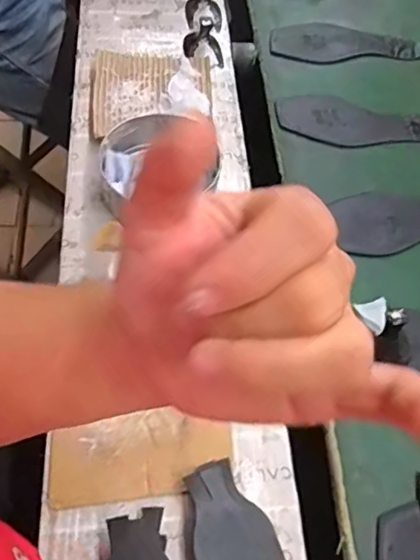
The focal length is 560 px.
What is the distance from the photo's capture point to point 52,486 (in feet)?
1.441

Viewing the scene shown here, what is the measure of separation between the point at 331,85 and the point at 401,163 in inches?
5.48

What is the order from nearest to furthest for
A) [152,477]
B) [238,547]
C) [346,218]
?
[238,547] → [152,477] → [346,218]

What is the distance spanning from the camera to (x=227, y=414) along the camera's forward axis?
0.677ft

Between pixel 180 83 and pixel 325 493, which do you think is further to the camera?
pixel 180 83

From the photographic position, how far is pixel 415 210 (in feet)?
2.073

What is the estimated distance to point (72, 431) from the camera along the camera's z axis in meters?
0.455

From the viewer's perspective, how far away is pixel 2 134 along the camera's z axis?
163.7 cm

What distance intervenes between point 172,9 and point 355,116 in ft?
0.949

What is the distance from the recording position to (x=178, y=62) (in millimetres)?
655

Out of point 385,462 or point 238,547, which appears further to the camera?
point 385,462

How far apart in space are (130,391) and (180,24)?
2.054 ft

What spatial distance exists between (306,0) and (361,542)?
703mm

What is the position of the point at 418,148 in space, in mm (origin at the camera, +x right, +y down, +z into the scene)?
(255, -161, 678)

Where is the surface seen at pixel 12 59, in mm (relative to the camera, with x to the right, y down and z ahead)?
(-303, -337, 824)

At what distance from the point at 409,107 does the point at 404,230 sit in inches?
7.69

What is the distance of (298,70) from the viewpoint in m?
0.721

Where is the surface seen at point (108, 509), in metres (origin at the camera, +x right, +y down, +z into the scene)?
(-0.077, 0.174, 0.436)

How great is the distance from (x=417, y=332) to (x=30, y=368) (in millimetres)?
410

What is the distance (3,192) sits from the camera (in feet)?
4.981

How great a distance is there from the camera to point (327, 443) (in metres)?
0.500

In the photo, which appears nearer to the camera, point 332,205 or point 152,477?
point 152,477

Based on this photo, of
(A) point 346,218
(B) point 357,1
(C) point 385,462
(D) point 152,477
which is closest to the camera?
(D) point 152,477
